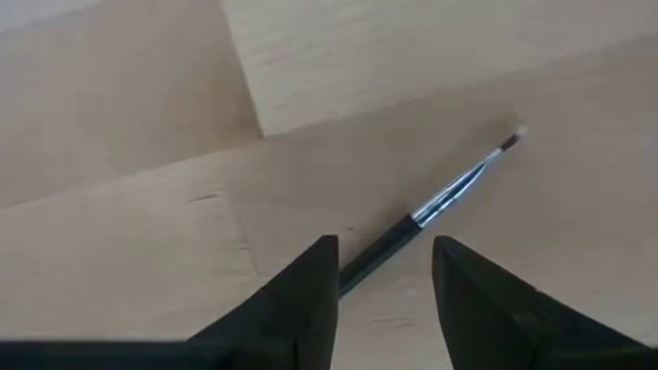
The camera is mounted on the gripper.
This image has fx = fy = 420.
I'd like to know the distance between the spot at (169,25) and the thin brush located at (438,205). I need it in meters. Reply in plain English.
Around 0.087 m.
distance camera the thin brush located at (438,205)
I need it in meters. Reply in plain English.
Maybe 0.116 m.
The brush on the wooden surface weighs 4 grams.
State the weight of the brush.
The brush weighs 4 grams.
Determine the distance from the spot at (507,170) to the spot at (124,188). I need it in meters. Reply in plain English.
I'd say 0.109 m.
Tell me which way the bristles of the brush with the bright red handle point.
The handle is black, not red; they point to the upper right.
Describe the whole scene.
A slim brush with a dark handle and a shiny silver metal ferrule lies diagonally on a light wooden surface. Two black gripper fingers reach in from the bottom of the view, with the brush's handle between them. The surface shows seams between pale wood panels.
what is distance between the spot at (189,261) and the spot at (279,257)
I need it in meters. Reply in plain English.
That's roughly 0.028 m.
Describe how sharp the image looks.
Slightly soft and blurry.
